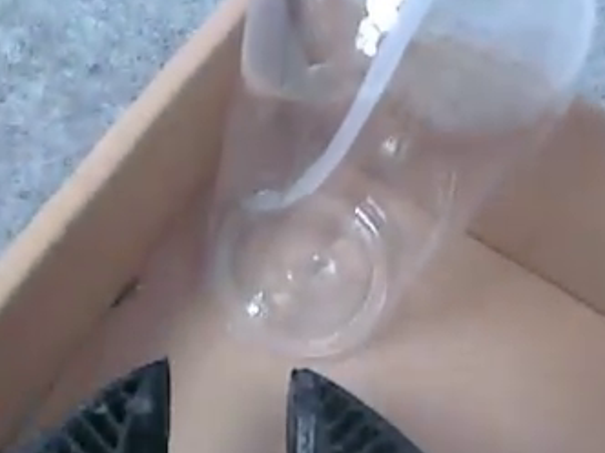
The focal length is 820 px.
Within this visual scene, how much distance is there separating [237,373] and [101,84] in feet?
0.237

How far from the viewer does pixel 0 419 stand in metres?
0.138

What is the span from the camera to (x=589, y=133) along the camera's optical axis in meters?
0.147

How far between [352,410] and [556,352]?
7.2 cm

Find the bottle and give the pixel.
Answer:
[385, 120]

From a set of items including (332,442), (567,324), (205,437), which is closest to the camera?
(332,442)

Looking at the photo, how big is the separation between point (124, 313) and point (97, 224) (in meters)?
0.036

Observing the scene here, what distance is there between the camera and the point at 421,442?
0.532 feet

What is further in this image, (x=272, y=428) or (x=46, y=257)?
(x=272, y=428)

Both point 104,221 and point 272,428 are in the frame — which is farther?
point 272,428

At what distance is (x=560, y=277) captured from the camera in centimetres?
18.3

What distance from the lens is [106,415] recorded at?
11.5 centimetres

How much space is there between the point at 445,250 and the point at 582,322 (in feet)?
0.108

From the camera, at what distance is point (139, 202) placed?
144 mm

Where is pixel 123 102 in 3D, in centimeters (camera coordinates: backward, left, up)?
(-18.2, 4.0, 2.8)

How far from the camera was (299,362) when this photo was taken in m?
0.164

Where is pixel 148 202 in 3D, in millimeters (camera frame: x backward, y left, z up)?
(-148, 28, 4)

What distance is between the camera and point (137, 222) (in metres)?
0.149
